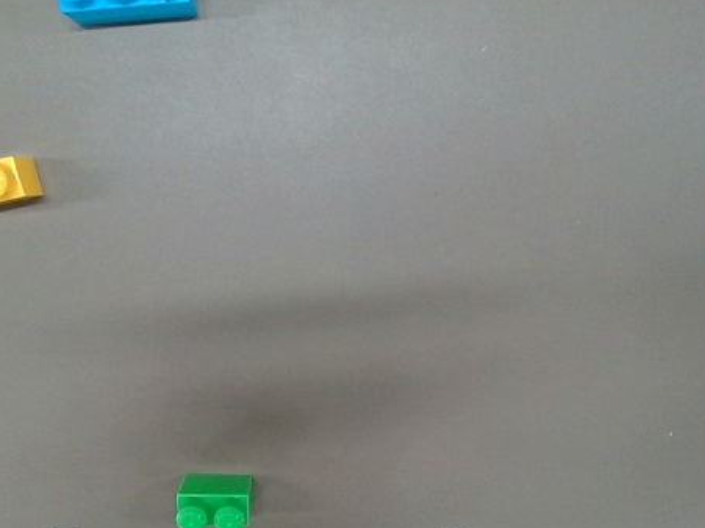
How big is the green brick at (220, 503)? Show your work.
Actual span ≈ 6.5 cm
Edge pixels: (177, 502), (251, 505)
Apparent span = √((251 - 177)² + (505 - 502)²) = 74 px
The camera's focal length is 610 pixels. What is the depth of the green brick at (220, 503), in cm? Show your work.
Distance = focal length × actual span / apparent span = 610 × 6.5 / 74 = 53.6 cm
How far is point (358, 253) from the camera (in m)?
0.521
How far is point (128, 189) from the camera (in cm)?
50.5
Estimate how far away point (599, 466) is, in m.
0.576
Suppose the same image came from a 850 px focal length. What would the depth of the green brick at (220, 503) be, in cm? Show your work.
Distance = focal length × actual span / apparent span = 850 × 6.5 / 74 = 74.7 cm
